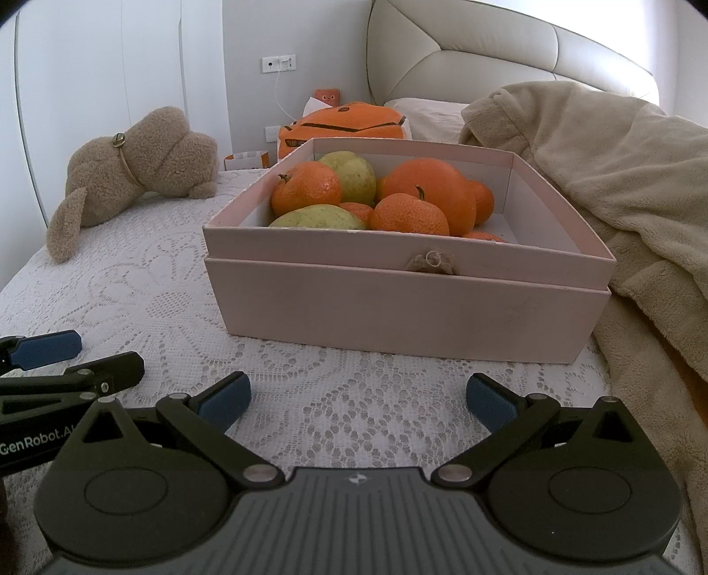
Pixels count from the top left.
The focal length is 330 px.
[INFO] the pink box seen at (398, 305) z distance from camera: 144 mm
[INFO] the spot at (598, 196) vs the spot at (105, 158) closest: The spot at (598, 196)
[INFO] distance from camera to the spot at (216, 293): 157 mm
